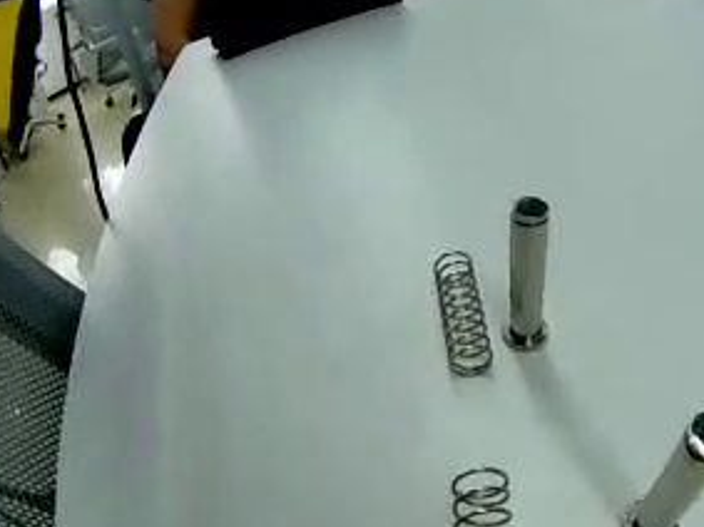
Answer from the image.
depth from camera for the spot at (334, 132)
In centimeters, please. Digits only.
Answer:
34.1
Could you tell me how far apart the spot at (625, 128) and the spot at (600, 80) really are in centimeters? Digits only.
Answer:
7.8
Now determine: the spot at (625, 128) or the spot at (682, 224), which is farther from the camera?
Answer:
spot at (625, 128)
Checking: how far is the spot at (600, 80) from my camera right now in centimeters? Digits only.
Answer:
34.4
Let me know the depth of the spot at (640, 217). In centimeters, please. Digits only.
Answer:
22.1
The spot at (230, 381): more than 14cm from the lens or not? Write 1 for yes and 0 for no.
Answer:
1
